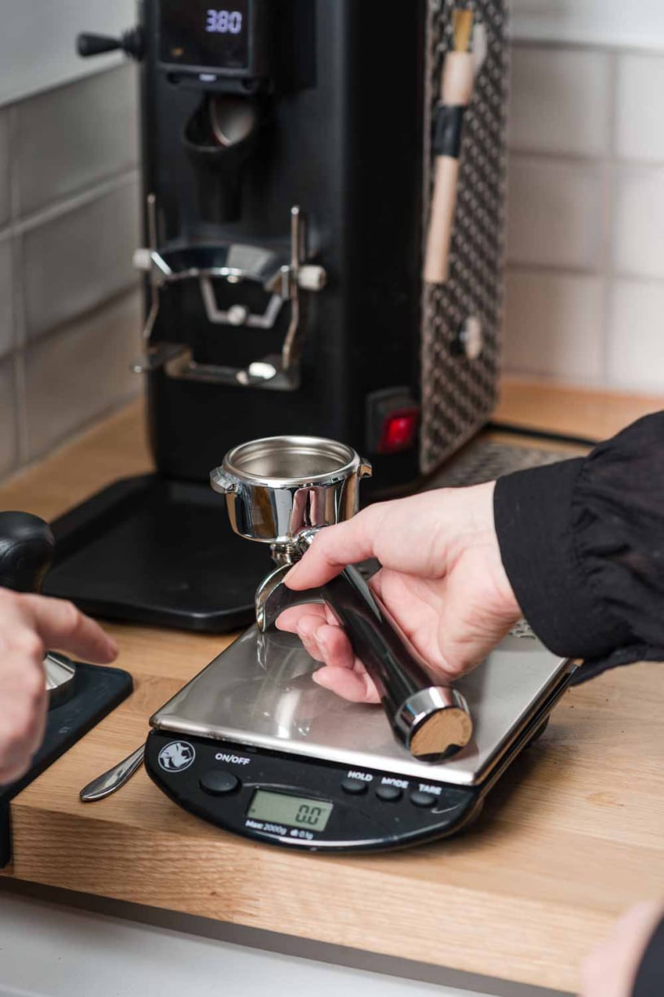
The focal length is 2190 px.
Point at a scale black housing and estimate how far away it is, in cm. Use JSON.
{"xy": [328, 788], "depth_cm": 99.5}
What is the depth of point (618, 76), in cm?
151.2
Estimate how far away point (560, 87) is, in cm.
153.5
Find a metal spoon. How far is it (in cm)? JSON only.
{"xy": [112, 778], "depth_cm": 104.3}
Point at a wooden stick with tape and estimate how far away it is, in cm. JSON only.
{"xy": [450, 146], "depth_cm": 126.8}
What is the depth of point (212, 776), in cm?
100.7
